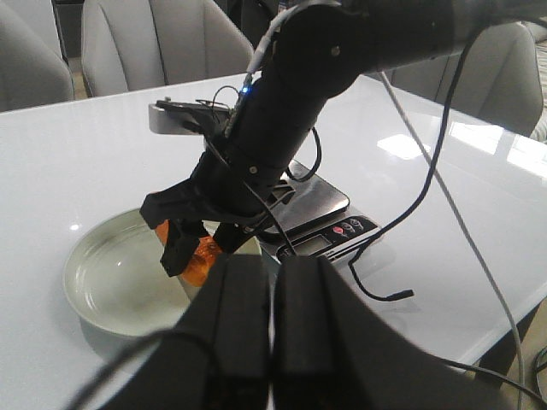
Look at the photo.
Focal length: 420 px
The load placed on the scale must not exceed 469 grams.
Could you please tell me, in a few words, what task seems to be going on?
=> Moving an object between plate and scale
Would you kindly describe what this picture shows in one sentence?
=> A black robotic hand grips an orange object over a pale round plate on a white table, with a digital scale beside it and chairs around the table.
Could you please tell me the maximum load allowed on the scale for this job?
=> The maximum load allowed is 469 grams.
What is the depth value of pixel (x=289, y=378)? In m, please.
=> 0.072 m
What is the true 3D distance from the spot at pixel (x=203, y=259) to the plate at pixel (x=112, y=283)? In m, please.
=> 0.108 m
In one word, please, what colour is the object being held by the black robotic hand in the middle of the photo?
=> Orange
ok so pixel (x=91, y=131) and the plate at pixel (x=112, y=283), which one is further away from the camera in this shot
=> pixel (x=91, y=131)
